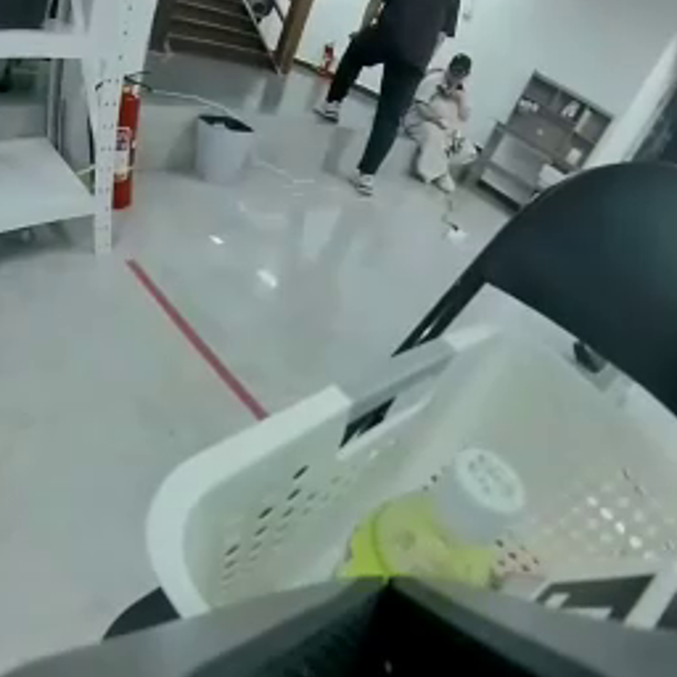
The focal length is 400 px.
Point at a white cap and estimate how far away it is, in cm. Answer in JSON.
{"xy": [477, 495], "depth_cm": 12.6}
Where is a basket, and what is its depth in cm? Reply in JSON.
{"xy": [628, 495], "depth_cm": 24.3}
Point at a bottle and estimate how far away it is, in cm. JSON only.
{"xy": [429, 532], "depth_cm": 14.2}
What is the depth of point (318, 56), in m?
4.08
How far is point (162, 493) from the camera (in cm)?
9.7
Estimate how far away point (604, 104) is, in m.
2.85
